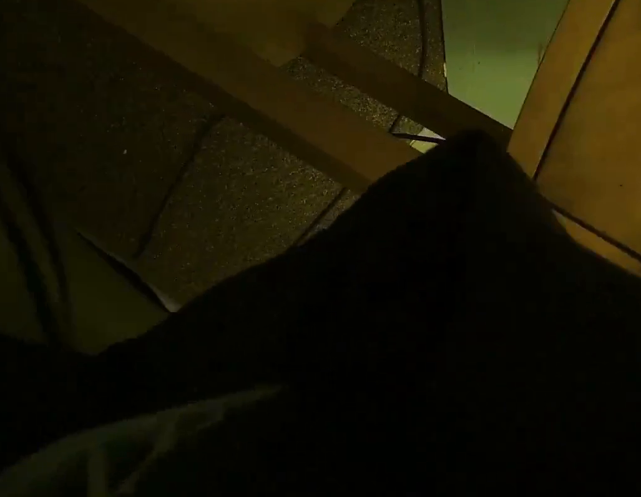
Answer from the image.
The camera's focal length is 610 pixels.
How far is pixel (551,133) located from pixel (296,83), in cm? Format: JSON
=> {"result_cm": 19.7}
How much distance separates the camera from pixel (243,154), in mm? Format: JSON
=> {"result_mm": 970}
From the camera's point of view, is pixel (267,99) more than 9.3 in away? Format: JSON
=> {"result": true}
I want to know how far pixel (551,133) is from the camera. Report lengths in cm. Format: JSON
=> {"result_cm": 27.3}
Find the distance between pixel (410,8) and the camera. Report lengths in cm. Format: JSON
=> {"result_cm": 108.7}
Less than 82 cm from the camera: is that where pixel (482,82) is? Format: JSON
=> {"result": false}
